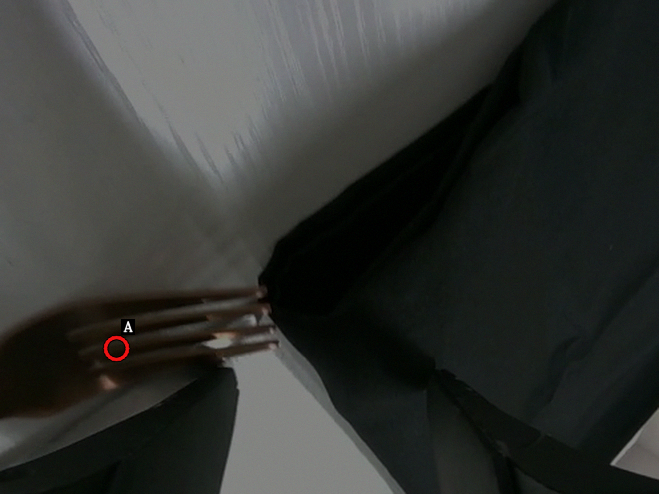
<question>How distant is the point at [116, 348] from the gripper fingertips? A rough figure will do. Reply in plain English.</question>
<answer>The distance separating the point at [116, 348] from the fingertips is 59 mm.</answer>
